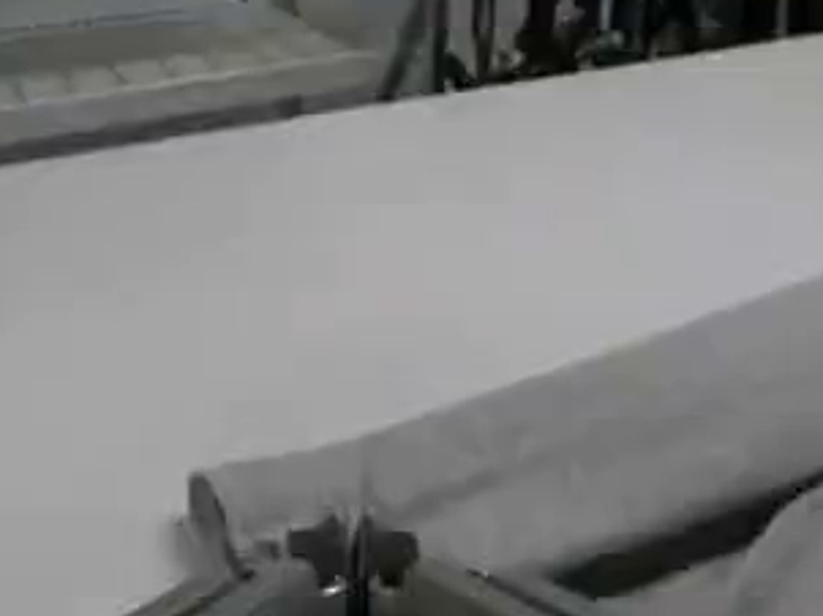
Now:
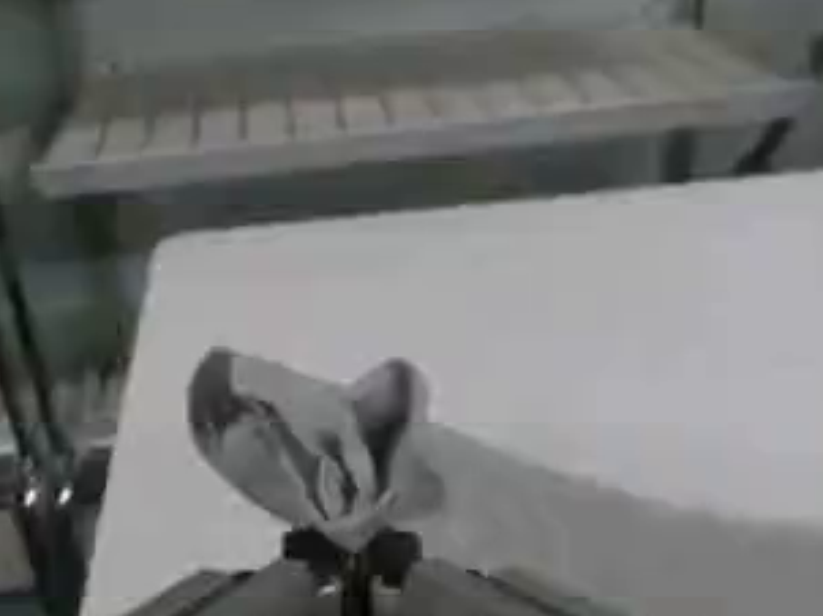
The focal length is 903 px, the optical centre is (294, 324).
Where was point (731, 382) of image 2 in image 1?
[215, 301]
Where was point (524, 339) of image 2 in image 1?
[7, 287]
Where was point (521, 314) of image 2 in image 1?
[13, 264]
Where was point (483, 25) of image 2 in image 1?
[82, 18]
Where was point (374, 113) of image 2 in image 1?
out of view
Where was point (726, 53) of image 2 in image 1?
[312, 34]
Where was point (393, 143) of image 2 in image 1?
out of view
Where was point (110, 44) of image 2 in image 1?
out of view
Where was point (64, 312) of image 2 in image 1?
out of view
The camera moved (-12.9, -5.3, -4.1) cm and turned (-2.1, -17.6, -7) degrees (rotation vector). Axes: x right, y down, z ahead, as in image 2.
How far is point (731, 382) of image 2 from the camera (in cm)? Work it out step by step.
Same point in image 1: (215, 301)
Lens distortion: small
Without the rotation = (215, 301) rotated by (2.1, 17.6, 7) degrees = (501, 274)
Parallax in x = 501 − 731 = -230 px
Pixels from centre = 501 − 294 = 207 px
Depth = (focal length × move right − pixels from centre × move ahead) / parallax = (903 × (-12.9) − 207 × (-4.1)) / (-230) = (-11648.7 − (-848.7)) / (-230) = -10800 / (-230) = 47.0 cm
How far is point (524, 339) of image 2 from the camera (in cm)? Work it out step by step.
Same point in image 1: (7, 287)
Lens distortion: small
Without the rotation = (7, 287) rotated by (2.1, 17.6, 7) degrees = (301, 239)
Parallax in x = 301 − 524 = -223 px
Pixels from centre = 301 − 294 = 7 px
Depth = (focal length × move right − pixels from centre × move ahead) / parallax = (903 × (-12.9) − 7 × (-4.1)) / (-223) = (-11648.7 − (-28.7)) / (-223) = -11620 / (-223) = 52.1 cm
